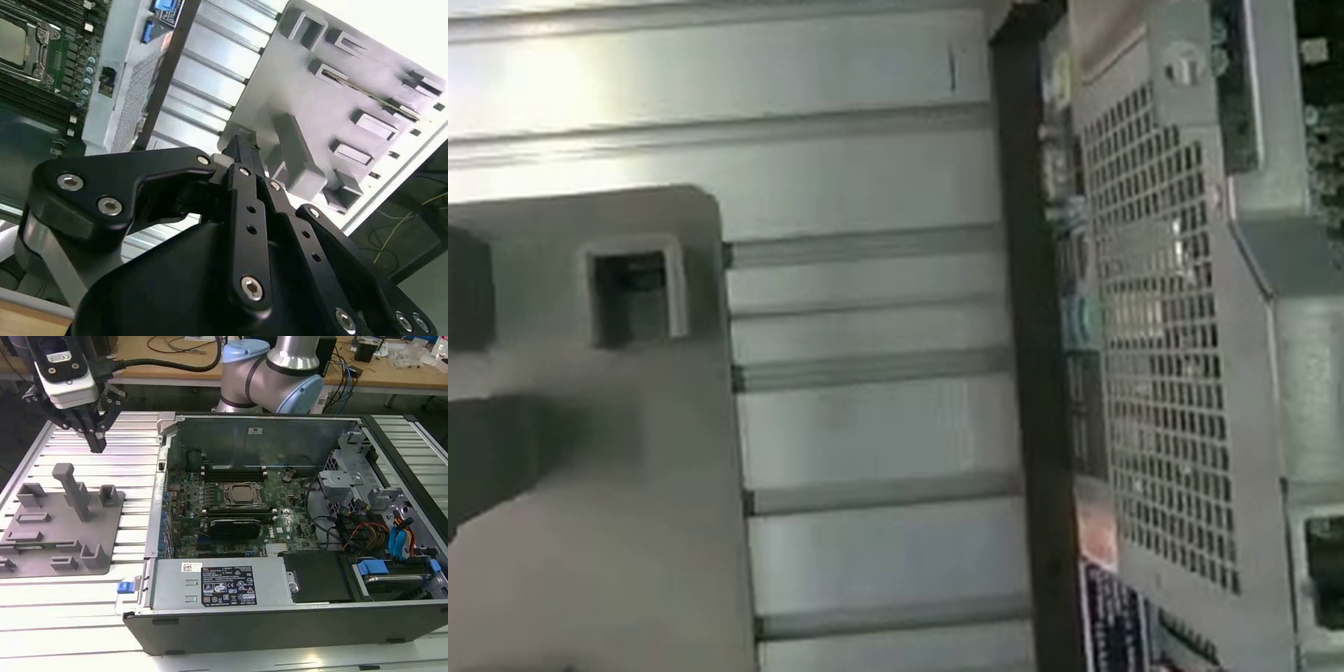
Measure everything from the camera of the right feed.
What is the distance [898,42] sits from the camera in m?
0.38

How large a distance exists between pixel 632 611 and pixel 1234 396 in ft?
0.68

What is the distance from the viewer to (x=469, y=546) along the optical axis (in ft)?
1.16

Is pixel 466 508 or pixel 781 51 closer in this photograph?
pixel 466 508

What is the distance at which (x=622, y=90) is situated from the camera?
0.37m

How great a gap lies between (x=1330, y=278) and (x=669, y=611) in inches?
9.01

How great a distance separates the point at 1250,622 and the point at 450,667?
0.799ft

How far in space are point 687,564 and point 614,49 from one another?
0.17 m

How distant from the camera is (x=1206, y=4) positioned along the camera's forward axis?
22.8 centimetres

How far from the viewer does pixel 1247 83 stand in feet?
0.76

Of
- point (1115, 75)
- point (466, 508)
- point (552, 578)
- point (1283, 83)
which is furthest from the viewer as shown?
point (552, 578)

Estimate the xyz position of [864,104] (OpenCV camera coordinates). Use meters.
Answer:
(-0.010, -0.075, 0.376)

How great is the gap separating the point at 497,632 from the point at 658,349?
0.10 metres

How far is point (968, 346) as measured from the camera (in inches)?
14.88

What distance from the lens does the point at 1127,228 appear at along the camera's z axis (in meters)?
0.29

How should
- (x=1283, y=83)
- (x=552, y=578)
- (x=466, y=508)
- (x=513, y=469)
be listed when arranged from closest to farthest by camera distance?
(x=1283, y=83)
(x=466, y=508)
(x=513, y=469)
(x=552, y=578)

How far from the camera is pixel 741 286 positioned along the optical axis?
1.218 feet

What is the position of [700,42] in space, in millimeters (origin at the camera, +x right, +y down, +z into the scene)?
(-63, -95, 371)

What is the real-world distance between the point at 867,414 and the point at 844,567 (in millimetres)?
49

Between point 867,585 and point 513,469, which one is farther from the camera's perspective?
point 867,585

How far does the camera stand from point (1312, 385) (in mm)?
213

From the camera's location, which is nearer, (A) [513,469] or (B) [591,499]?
(A) [513,469]

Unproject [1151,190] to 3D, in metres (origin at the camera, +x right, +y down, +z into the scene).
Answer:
(0.058, -0.034, 0.274)
